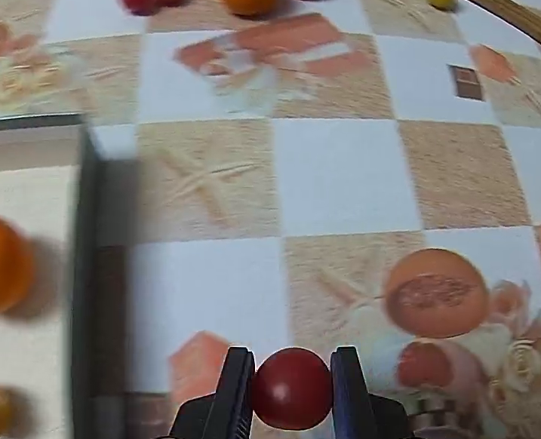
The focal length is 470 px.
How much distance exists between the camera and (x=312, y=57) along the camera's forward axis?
24.7 cm

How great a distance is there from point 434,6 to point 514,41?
0.063 metres

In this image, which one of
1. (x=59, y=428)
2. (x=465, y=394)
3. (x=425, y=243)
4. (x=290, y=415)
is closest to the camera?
(x=290, y=415)

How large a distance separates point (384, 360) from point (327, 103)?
0.425 feet

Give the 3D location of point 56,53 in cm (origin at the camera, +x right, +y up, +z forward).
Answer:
(-12.3, 9.6, 23.5)

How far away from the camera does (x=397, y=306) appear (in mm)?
191

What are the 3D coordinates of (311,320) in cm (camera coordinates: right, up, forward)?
(1.7, -4.1, 18.6)

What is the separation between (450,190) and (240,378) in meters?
0.158

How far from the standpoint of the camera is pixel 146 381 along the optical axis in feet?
0.557

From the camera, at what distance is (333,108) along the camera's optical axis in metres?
0.232

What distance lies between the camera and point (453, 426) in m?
0.171

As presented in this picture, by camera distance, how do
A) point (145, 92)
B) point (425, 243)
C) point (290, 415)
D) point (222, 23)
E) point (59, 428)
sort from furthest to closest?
point (222, 23) → point (145, 92) → point (425, 243) → point (59, 428) → point (290, 415)

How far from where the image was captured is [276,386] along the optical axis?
0.108 metres

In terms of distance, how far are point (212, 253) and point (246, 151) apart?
2.09 inches

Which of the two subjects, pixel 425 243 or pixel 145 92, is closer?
pixel 425 243

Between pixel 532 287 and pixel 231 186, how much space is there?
153 millimetres

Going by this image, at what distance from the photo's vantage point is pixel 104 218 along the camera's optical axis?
0.647 ft

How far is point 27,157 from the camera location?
19.8 centimetres

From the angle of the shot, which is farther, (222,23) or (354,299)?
(222,23)

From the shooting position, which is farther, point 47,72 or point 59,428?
point 47,72

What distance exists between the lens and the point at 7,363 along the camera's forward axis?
0.532 feet

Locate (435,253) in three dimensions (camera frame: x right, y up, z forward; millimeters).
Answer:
(75, -15, 203)

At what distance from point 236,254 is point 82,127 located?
83mm
